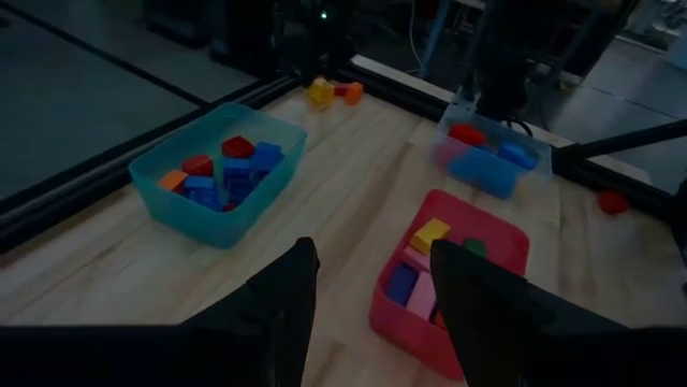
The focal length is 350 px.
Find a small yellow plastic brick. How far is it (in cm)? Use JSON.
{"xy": [320, 90], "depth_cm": 64.7}
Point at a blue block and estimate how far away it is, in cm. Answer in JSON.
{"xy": [404, 275], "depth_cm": 37.8}
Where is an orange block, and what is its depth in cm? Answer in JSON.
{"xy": [173, 176], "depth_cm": 39.6}
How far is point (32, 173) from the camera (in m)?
1.459
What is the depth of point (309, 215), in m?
0.443
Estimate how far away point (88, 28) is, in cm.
252.6
